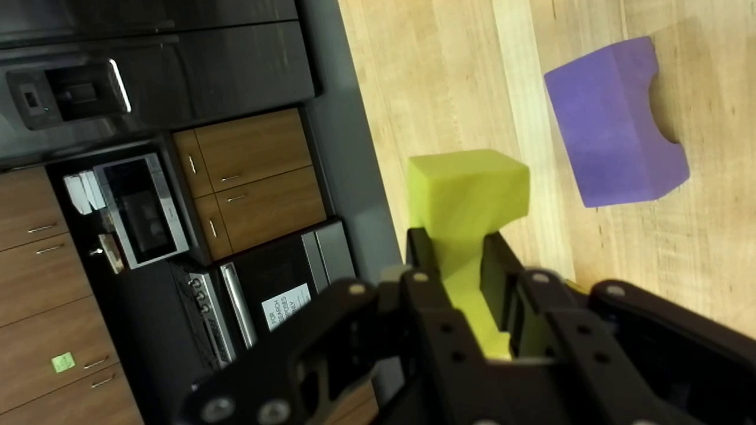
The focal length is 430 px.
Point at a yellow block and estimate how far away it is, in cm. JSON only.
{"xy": [473, 183], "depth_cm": 15.3}
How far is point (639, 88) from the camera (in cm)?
20.8
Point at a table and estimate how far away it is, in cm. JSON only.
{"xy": [448, 70], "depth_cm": 33.8}
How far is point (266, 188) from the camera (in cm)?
244.9
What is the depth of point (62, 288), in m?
2.190
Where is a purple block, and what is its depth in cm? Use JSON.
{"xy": [611, 127], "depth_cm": 21.1}
